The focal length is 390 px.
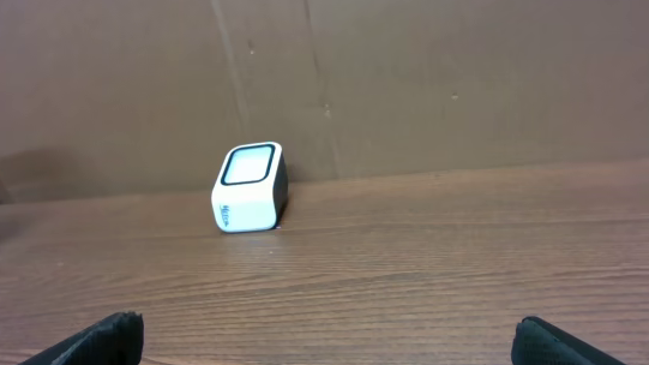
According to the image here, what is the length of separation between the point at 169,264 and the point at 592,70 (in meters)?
0.601

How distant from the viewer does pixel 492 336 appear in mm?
304

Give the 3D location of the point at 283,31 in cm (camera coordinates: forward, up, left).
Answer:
(57.8, 22.1, 6.0)

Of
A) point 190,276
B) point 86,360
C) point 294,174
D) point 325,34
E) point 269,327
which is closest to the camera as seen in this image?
point 86,360

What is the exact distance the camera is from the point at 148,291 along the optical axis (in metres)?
0.451

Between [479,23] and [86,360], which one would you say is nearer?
[86,360]

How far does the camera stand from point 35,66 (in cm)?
71.6

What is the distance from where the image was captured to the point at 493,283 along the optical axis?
14.08 inches

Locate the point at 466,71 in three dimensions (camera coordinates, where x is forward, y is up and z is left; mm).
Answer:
(540, 154, -197)

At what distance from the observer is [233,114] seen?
2.150 feet

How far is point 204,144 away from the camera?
695mm

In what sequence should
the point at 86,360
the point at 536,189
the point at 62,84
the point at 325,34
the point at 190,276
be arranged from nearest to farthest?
the point at 86,360 < the point at 190,276 < the point at 536,189 < the point at 325,34 < the point at 62,84

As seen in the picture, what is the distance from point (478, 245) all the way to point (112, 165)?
27.09 inches

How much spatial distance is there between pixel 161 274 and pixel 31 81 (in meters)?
0.525

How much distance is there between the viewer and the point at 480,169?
585mm

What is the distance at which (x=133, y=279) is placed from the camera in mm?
478

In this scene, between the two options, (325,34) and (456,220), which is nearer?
(456,220)

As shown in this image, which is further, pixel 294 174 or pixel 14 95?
pixel 14 95

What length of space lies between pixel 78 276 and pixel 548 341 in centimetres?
57.6

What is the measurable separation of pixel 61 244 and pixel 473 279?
607mm

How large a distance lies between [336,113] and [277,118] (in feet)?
0.325

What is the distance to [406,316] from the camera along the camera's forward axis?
0.341 m

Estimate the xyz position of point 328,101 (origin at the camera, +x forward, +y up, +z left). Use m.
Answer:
(0.606, 0.125, -0.006)
